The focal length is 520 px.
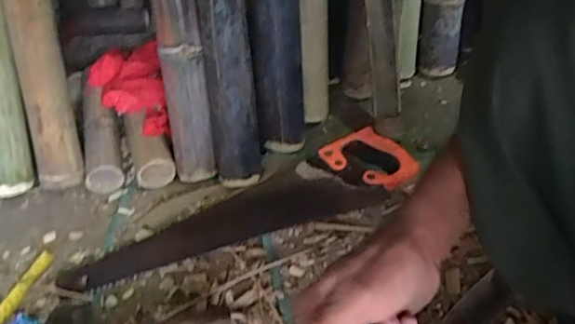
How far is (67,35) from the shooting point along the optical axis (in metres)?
1.017

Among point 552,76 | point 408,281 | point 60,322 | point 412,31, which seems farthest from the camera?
point 412,31

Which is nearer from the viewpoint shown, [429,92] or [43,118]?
[43,118]

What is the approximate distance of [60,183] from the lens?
29.86 inches

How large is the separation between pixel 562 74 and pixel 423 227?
0.440 ft

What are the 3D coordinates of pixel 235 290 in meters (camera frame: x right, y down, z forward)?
(-0.065, 0.161, 0.650)

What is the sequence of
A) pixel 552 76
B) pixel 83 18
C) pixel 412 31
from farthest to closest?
pixel 83 18 → pixel 412 31 → pixel 552 76

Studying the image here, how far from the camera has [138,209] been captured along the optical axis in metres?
0.751

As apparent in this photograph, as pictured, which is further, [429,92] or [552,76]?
[429,92]

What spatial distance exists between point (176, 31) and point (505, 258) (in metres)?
0.504

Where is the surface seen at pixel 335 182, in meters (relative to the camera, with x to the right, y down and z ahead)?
(0.068, 0.028, 0.738)

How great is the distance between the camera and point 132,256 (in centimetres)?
67.6

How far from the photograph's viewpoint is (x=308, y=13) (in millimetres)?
774

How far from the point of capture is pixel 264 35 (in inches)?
28.46

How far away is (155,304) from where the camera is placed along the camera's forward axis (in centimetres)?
64.5

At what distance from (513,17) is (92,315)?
1.876 ft

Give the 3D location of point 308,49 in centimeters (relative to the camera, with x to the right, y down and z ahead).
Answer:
(3.2, -17.0, 79.1)

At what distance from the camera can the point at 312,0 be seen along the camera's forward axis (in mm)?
771

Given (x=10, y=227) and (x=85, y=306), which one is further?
(x=10, y=227)

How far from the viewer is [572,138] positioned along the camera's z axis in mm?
274

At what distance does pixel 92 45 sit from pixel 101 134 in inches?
12.79

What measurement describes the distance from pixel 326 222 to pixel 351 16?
343 millimetres

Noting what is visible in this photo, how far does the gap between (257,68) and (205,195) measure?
0.197 meters
